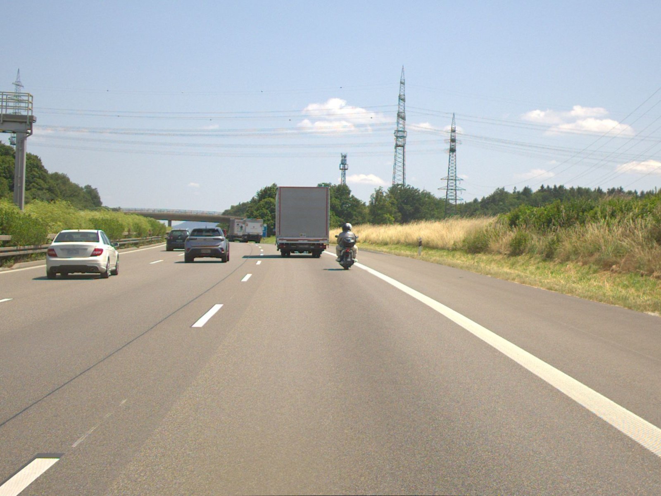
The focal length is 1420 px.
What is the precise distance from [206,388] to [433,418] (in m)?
2.75

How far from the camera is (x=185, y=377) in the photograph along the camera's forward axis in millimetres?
13916

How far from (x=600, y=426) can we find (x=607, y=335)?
28.7 feet

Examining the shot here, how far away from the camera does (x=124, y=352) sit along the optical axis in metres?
16.7

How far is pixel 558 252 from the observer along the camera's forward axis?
53.7 metres

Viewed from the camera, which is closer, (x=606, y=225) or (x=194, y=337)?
(x=194, y=337)

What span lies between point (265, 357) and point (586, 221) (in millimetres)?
42040

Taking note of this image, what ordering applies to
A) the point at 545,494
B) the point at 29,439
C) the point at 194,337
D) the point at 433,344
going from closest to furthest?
the point at 545,494, the point at 29,439, the point at 433,344, the point at 194,337

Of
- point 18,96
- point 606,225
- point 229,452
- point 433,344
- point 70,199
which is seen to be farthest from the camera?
point 70,199

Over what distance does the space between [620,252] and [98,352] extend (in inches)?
1162

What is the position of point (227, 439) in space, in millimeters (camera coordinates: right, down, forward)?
(-724, 1342, 9994)

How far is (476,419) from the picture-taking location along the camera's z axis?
37.0 feet

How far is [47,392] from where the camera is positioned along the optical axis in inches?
503

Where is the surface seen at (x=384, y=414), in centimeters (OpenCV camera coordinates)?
(44, 133, 1141)

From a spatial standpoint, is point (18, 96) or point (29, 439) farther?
point (18, 96)

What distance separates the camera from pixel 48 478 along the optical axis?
27.8 ft

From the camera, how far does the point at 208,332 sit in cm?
1978

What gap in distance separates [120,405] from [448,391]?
3.01 meters

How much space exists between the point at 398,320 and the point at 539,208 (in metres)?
46.6

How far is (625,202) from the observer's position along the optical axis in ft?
168

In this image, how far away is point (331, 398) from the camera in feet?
40.6

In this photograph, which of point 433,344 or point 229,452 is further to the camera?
point 433,344

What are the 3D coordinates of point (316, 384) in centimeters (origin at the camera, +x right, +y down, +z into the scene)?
(-13, 129, 1345)
